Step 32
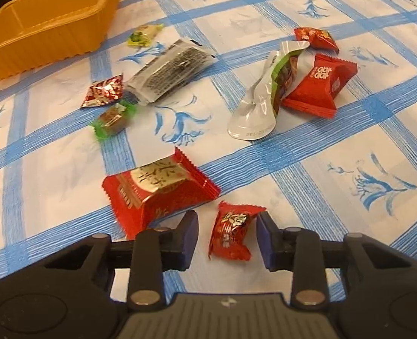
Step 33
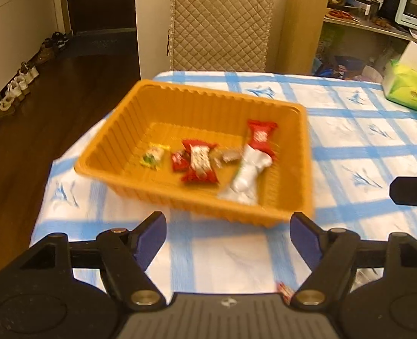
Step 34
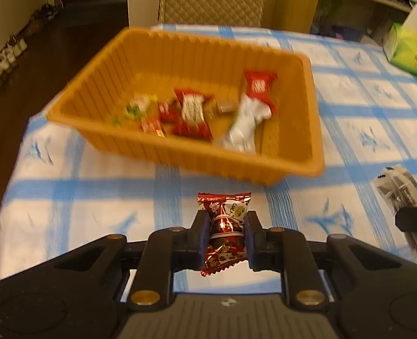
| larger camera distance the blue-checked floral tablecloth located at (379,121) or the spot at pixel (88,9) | the spot at pixel (88,9) |
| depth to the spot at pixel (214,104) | 36 centimeters |
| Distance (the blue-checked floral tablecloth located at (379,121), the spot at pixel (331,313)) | 42 centimeters |
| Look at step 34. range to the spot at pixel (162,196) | 28 centimeters |
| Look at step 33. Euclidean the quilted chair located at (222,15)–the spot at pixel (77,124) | 112 centimeters |
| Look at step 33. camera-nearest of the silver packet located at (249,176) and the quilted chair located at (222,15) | the silver packet |
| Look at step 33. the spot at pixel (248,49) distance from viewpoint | 112 centimeters |
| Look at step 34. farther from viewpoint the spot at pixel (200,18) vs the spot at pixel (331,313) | the spot at pixel (200,18) |
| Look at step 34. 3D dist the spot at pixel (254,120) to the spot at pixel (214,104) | 6 centimeters |
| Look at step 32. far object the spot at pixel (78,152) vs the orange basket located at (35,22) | the orange basket located at (35,22) |
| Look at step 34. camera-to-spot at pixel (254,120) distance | 32 centimeters |
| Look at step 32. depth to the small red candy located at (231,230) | 16 centimeters |
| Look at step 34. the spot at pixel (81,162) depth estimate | 30 centimeters |
